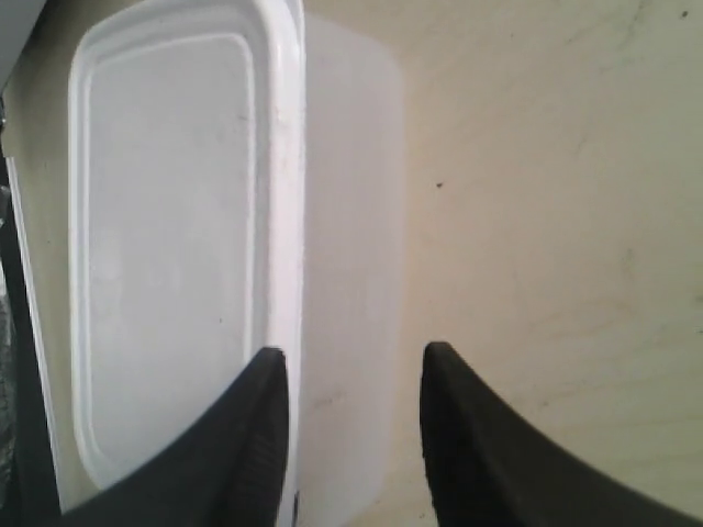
Can you measure the table at column 549, row 220 to the spot at column 196, row 368?
(A) 11.5 centimetres (B) 6.6 centimetres
(A)
Taking the table at column 549, row 220 as the reference, how far behind it is the spot at column 350, row 53 in depth?
(A) 8.4 centimetres (B) 2.8 centimetres (C) 14.7 centimetres (D) 4.8 centimetres
(D)
the spot at column 559, row 358 further from lens than the spot at column 154, row 88
(A) Yes (B) No
(B)
distance from camera to the spot at column 315, row 275?
(A) 22.0 centimetres (B) 45.2 centimetres
(A)
How much further from the lens than the spot at column 656, row 466 is the spot at column 196, row 368?
(A) 3.0 centimetres (B) 5.9 centimetres
(A)
How far from the camera would you say the spot at column 55, row 310 is?
(A) 26.6 centimetres (B) 39.9 centimetres
(B)
